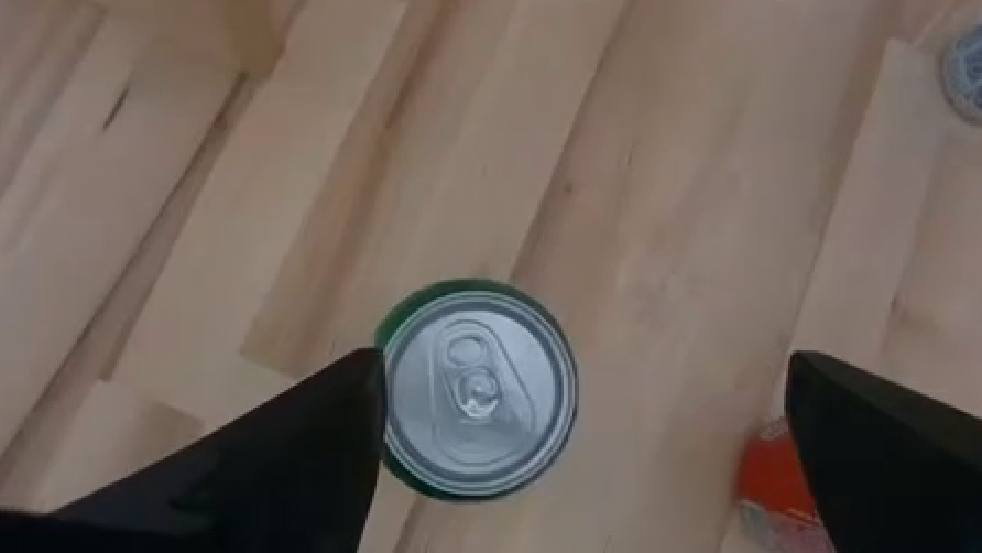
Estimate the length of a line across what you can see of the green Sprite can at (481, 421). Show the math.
Physical span ≈ 5.9 cm
Edges: (471, 281), (487, 499)
Apparent span = √((487 - 471)² + (499 - 281)²) = 219 px
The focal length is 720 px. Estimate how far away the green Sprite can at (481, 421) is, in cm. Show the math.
Distance from the camera = focal length × physical span / apparent span = 720 × 5.9 / 219 = 19.4 cm
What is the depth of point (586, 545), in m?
0.315
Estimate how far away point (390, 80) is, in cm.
32.5
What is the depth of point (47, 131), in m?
0.294
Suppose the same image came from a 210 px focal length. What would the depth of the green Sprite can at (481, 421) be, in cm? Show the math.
Distance from the camera = focal length × physical span / apparent span = 210 × 5.9 / 219 = 5.7 cm
